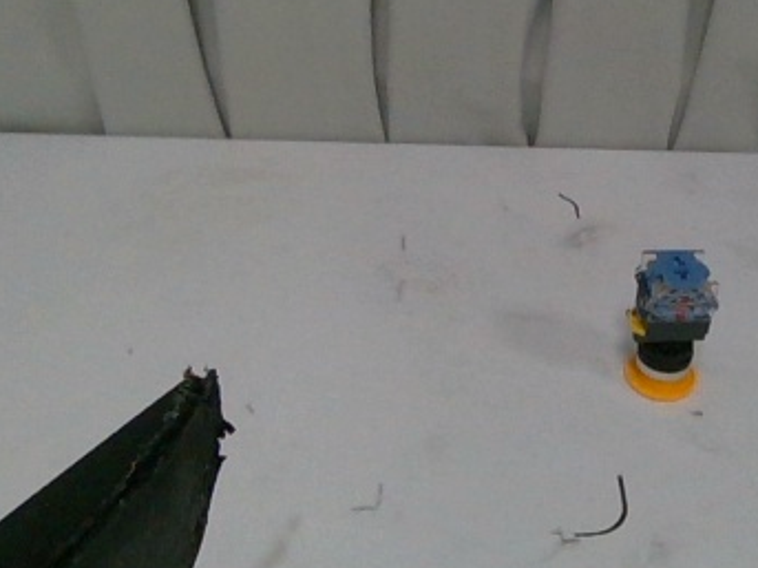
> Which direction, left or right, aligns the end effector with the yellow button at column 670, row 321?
right
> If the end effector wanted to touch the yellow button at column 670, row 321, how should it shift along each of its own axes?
8.0 cm to the right, 20.2 cm down, 27.0 cm forward
